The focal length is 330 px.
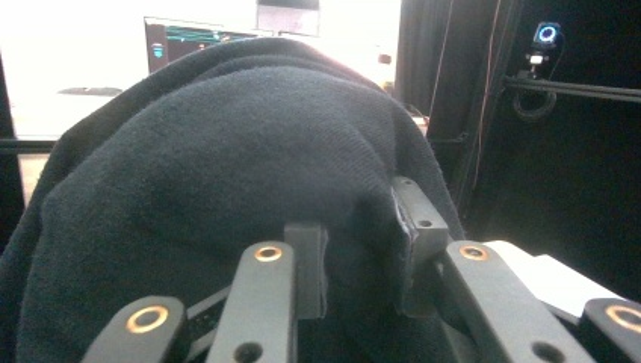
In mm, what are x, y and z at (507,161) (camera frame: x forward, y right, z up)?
(1563, 890, 98)

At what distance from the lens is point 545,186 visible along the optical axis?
1405 millimetres

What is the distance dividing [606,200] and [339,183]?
5.031ft

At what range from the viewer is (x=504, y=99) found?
58.76 inches

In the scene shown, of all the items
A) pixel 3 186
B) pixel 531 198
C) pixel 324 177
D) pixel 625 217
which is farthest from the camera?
pixel 531 198

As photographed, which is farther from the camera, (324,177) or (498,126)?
(498,126)

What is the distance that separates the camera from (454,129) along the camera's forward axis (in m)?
1.526

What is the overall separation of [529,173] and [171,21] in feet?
5.773

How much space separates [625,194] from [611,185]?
51 millimetres

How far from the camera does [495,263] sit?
67 millimetres

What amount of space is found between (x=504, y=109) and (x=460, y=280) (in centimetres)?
170.2

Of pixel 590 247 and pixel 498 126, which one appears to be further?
pixel 498 126

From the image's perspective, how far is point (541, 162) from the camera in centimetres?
141.8

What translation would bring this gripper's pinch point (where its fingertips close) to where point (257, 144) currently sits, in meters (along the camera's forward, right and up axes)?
(-0.029, -0.026, 0.017)

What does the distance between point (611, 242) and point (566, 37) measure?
2.663 feet

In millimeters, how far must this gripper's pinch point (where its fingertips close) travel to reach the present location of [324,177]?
32

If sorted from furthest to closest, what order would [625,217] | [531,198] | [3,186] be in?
[531,198] > [625,217] > [3,186]

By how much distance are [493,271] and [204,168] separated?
7.0cm

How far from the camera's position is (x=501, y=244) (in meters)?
0.787

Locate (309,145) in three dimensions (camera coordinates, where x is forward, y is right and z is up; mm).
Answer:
(85, -3, 9)

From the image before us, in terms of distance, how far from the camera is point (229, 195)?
84 mm

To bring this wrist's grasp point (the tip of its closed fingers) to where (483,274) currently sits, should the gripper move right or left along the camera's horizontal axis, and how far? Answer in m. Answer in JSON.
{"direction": "right", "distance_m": 0.022}

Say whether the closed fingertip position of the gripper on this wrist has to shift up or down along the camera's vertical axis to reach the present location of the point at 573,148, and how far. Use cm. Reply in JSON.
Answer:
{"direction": "up", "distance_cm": 13.8}

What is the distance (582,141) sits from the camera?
1.273 metres

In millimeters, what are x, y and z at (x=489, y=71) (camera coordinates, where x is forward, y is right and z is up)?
(1410, 725, 474)

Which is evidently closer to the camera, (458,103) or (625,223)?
(625,223)

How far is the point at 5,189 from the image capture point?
2.910ft
